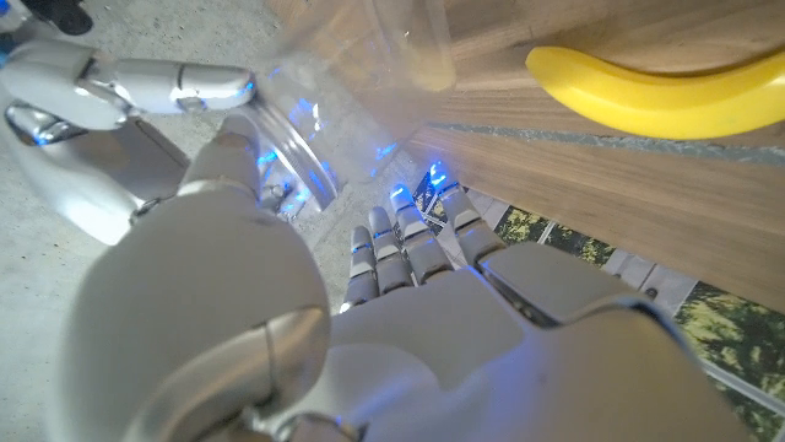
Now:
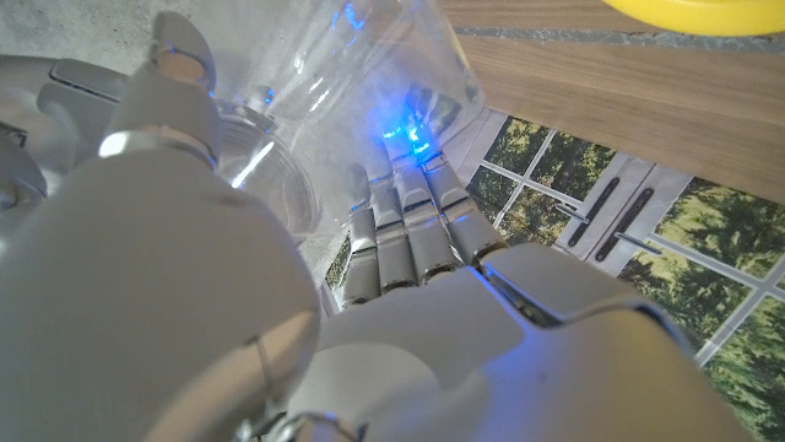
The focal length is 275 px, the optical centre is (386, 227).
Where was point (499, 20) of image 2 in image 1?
[491, 120]
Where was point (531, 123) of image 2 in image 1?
[531, 214]
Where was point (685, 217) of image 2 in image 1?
[695, 324]
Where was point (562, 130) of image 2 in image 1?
[560, 223]
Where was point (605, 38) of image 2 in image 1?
[581, 139]
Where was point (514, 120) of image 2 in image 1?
[515, 210]
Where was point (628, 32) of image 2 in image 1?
[599, 135]
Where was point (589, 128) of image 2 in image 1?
[585, 222]
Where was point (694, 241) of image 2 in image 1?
[710, 352]
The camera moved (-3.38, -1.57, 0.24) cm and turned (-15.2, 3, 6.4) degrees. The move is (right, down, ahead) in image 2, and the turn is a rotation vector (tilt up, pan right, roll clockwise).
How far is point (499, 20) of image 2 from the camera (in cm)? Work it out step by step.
Same point in image 1: (491, 120)
Lens distortion: small, but non-square pixels can throw off triangulation
Depth by eye: about 34.5 cm
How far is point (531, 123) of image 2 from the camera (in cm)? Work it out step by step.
Same point in image 1: (531, 214)
Lens distortion: small, but non-square pixels can throw off triangulation
Depth by eye: about 57.6 cm
